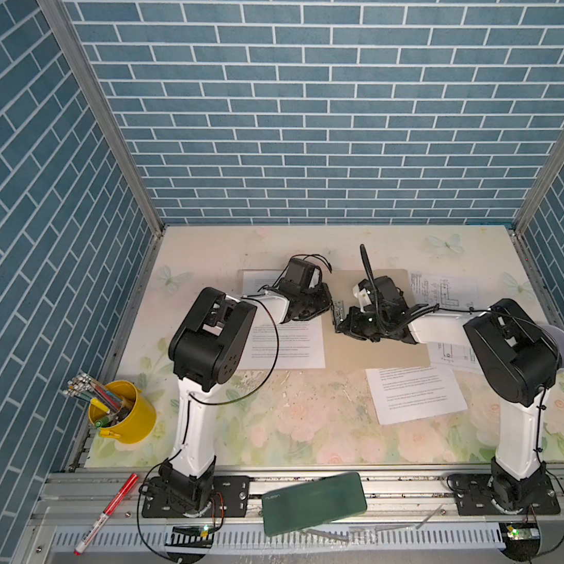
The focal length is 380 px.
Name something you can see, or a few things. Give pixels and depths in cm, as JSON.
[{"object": "coloured pencils bundle", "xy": [105, 406], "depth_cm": 75.6}, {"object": "green phone", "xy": [332, 498], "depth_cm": 73.6}, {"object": "yellow pencil cup", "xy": [120, 412], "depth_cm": 73.2}]
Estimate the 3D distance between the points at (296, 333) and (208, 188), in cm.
53.0
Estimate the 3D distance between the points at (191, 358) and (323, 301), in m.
0.430
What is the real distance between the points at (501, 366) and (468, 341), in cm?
5.8
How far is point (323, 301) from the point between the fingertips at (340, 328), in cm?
9.7
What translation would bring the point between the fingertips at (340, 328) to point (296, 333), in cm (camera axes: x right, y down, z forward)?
-11.4, 1.1, -0.6
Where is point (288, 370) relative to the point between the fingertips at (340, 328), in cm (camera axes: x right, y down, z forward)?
-12.8, 9.0, -6.0
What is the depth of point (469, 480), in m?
0.765
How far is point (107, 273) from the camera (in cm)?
100.1
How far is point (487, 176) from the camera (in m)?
1.142
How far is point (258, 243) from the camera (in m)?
1.205
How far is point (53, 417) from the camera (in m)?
0.792
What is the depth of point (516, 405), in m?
0.551
